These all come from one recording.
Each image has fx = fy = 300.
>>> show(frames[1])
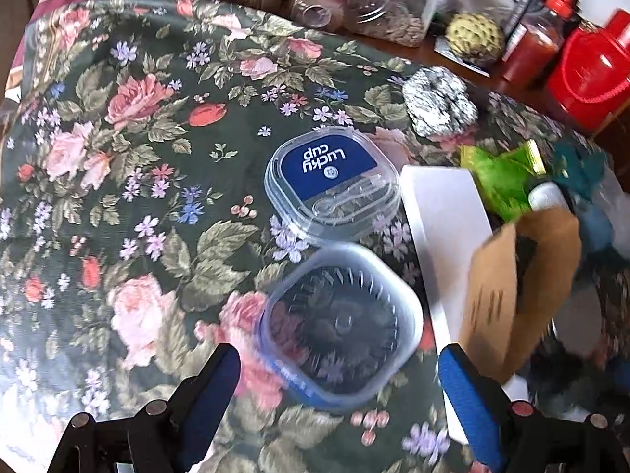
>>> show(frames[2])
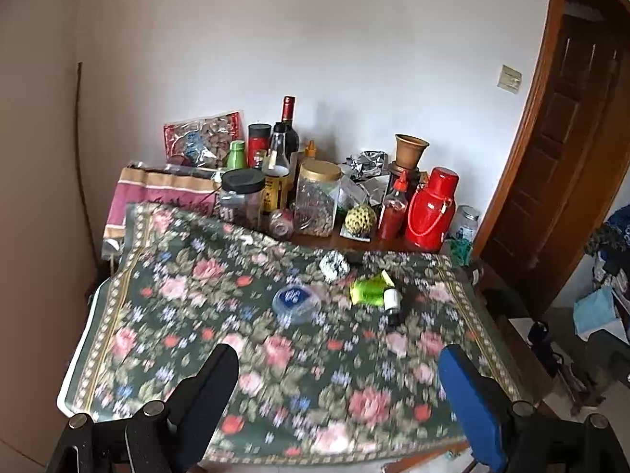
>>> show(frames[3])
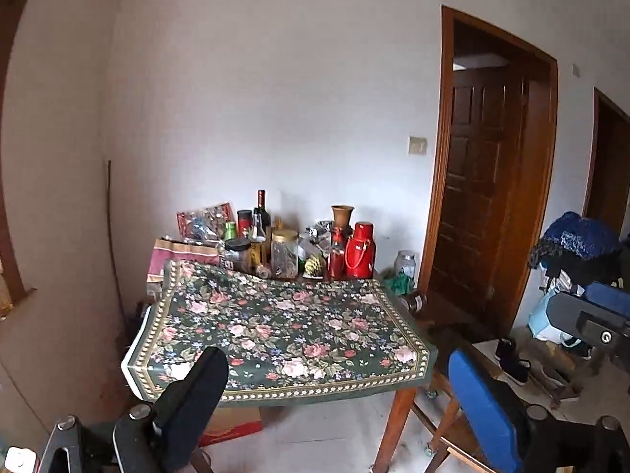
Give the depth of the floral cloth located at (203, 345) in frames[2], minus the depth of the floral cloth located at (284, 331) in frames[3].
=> -33.7 cm
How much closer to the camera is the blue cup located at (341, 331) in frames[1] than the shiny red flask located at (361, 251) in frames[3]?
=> 85.2 cm
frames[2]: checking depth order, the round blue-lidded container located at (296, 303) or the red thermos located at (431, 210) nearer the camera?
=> the round blue-lidded container
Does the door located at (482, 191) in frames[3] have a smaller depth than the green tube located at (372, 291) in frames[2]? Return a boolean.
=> false
